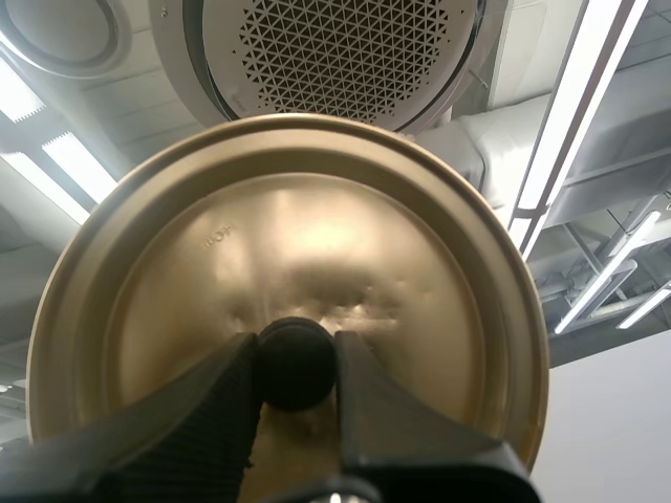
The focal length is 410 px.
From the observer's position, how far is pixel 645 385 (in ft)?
1.40

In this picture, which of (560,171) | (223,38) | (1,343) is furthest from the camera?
(1,343)

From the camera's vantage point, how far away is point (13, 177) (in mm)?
1230

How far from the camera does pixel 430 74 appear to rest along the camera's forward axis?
1.07m

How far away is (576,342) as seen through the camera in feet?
10.16

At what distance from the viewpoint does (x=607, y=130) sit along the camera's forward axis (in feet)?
4.96

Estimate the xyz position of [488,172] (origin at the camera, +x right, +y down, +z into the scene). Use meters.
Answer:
(0.577, -0.311, 1.618)

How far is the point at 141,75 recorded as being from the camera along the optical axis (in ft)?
5.45

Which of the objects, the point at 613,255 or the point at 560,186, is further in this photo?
the point at 613,255

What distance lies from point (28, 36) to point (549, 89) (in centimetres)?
179.4

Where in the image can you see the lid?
(284, 241)

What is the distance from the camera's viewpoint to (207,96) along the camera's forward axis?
998 mm

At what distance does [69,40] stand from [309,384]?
1129mm

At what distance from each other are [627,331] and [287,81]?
10.740 feet

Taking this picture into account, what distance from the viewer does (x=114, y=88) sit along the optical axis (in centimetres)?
166.4

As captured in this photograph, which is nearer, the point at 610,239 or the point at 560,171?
the point at 560,171

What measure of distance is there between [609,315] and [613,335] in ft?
0.67

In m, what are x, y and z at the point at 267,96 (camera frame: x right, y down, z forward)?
(-0.188, -0.385, 1.017)
